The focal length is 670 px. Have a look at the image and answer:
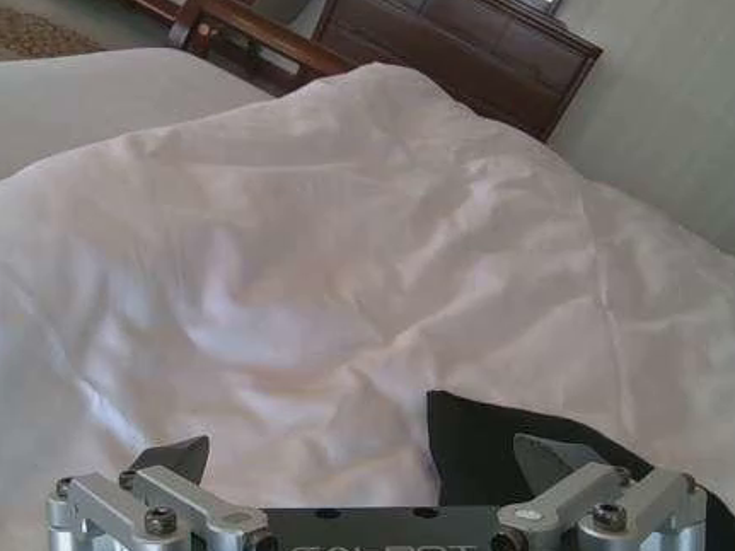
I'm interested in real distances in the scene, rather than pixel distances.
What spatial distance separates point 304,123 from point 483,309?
326 millimetres

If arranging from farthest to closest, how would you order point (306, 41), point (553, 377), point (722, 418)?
point (306, 41) > point (722, 418) > point (553, 377)

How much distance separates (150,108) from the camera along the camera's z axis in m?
1.159

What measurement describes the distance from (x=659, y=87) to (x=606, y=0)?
479 millimetres

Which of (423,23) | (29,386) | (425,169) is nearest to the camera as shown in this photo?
(29,386)

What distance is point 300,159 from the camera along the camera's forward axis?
674 mm

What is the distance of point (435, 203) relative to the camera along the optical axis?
798mm

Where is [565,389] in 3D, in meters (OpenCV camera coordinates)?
(0.156, 0.091, 0.538)

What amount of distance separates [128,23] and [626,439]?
10.875 ft

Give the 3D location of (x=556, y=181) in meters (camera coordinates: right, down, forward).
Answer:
(0.326, -0.161, 1.190)

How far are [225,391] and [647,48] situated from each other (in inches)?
133.59

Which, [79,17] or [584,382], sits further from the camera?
[79,17]

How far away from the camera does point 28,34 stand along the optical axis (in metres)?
2.471

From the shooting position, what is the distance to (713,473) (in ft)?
1.762

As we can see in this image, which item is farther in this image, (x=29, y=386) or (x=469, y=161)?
(x=469, y=161)

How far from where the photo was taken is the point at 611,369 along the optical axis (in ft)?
1.976

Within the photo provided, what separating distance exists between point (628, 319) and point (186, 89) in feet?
3.168

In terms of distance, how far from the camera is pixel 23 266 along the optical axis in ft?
1.007

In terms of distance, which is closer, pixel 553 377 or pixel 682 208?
pixel 553 377

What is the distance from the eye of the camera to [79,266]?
33.2 centimetres

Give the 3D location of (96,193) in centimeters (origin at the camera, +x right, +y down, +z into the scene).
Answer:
(-15.9, -4.8, 38.8)

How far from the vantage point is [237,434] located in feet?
1.100

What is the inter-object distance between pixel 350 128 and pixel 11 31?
214.7cm
